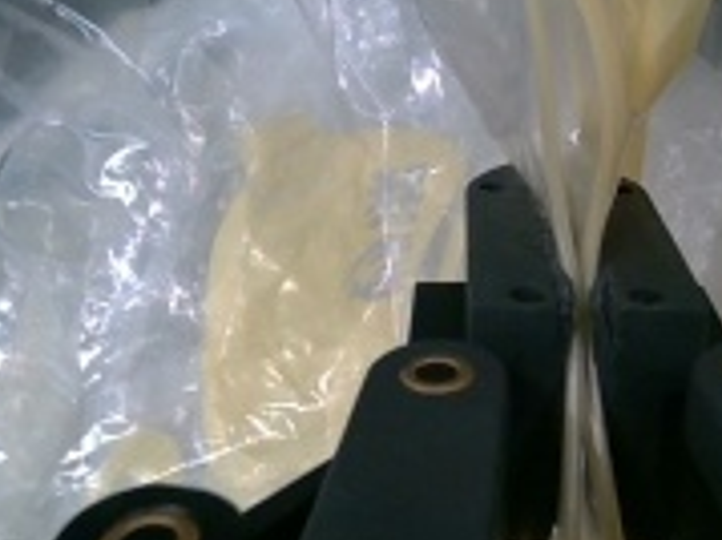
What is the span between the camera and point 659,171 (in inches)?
7.73

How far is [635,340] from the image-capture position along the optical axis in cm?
7.9

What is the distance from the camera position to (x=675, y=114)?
0.633ft

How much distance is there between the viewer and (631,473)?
0.082 meters

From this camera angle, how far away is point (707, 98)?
18.7 cm
